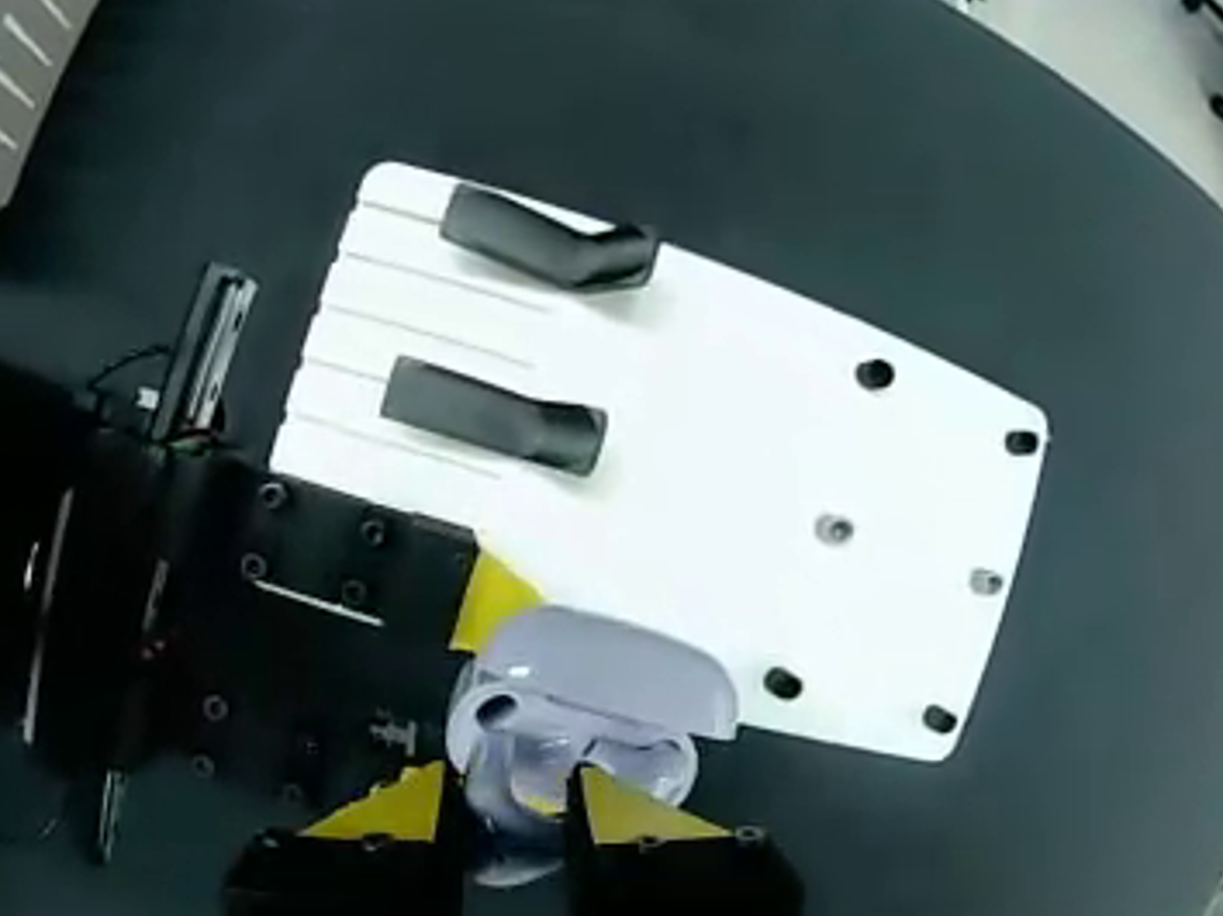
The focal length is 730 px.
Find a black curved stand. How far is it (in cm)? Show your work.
Pixel: (492, 419)
Endpoints: (385, 388), (598, 446)
Size in pixels = sqrt((598 - 385)**2 + (446 - 388)**2) = 221 px
Physical size ~ 6.8 cm
Distance from the camera = focal length * physical size / size in pixels = 730 * 6.8 / 221 = 22.5 cm
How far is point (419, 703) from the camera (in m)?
0.136
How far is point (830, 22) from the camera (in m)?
0.254
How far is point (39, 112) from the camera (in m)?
0.239
